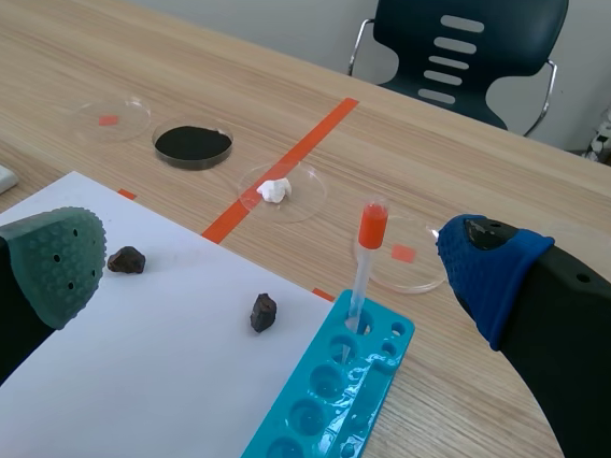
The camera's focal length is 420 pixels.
what is distance of the petri dish at pixel column 193, row 143 to the camera
(Unit: centimeters) Format: JSON Answer: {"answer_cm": 47.6}
Point column 160, row 301 or point column 14, row 110: which one is farther away from the camera? Format: JSON Answer: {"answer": "point column 14, row 110"}
What's the camera's distance to point column 55, row 6, in centimeters? Format: JSON Answer: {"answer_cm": 70.9}
i need the depth for point column 210, row 349
(Unit: centimeters) Format: JSON Answer: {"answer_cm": 31.1}
Point column 208, row 301 or point column 450, row 126: which one is nearer the camera? Format: JSON Answer: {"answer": "point column 208, row 301"}
Could you estimate how far point column 602, row 38 is from the camera, in centimeters? Format: JSON Answer: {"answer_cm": 141.3}
how far between point column 602, row 38 and the petri dish at pixel column 193, row 143
(Unit: centimeters) Format: JSON Answer: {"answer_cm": 159.9}
